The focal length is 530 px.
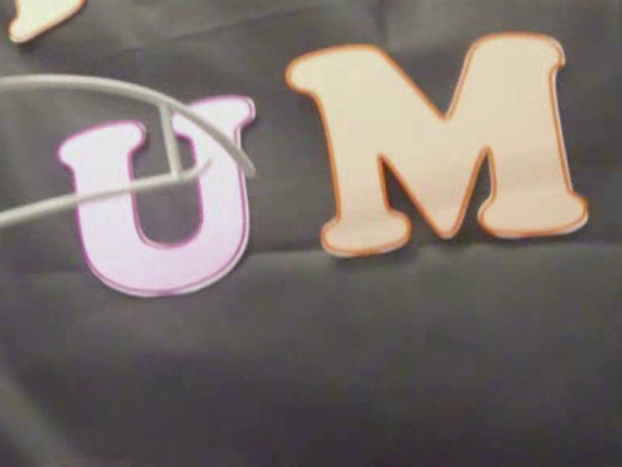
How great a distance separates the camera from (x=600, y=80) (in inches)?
22.80

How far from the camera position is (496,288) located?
0.632 metres

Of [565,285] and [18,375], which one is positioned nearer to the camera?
[565,285]

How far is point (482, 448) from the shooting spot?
634mm

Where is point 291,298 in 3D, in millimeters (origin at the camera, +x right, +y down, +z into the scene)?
(-25, 96, 670)

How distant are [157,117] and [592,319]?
0.672m

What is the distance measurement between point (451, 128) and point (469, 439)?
1.549 ft

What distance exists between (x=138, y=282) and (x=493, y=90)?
564 millimetres

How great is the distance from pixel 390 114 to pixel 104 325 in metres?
0.521

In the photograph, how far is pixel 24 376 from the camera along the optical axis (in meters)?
0.733

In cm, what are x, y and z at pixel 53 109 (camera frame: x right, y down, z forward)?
(-39.2, -24.4, 71.9)

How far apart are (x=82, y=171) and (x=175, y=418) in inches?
17.63

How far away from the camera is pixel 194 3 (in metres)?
0.674

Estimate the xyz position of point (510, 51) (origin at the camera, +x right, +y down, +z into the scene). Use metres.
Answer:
(0.254, -0.280, 0.592)

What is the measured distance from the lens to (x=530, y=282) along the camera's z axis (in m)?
0.624

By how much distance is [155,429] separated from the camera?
2.296 feet

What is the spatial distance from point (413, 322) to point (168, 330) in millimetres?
339

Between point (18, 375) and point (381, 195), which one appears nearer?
point (381, 195)

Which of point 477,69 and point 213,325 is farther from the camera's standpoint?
point 213,325

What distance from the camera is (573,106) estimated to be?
1.938ft

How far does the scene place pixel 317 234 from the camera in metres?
0.665
